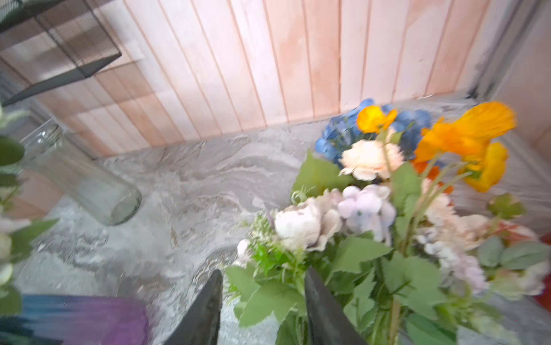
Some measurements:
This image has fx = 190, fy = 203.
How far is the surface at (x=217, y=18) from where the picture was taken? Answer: Its depth is about 40.4 cm.
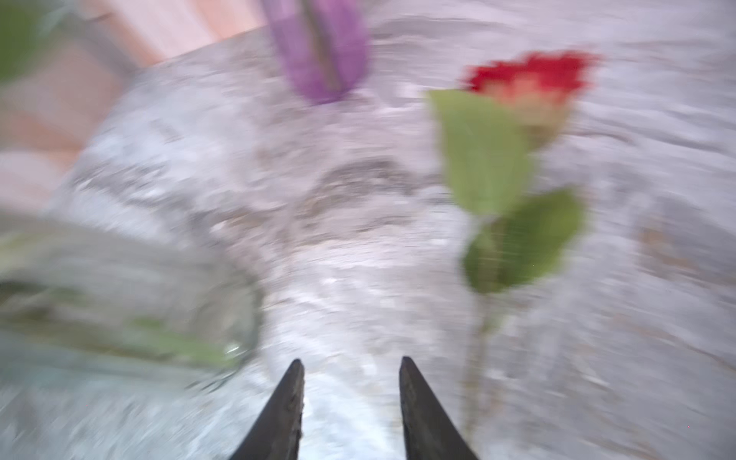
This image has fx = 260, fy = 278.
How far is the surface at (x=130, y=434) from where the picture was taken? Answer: Its depth is about 23.0 cm.
